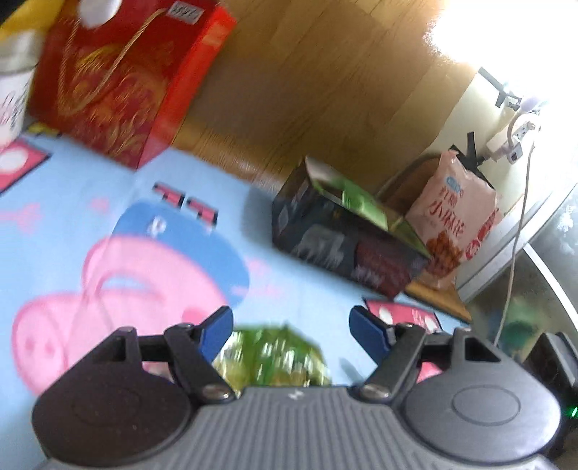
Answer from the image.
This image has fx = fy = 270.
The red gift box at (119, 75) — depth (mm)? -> Approximately 181 mm
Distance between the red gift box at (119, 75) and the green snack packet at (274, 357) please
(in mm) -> Approximately 293 mm
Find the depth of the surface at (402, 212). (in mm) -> Approximately 474 mm
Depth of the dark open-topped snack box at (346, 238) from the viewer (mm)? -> Approximately 294 mm
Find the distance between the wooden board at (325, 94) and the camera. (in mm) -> Approximately 335 mm
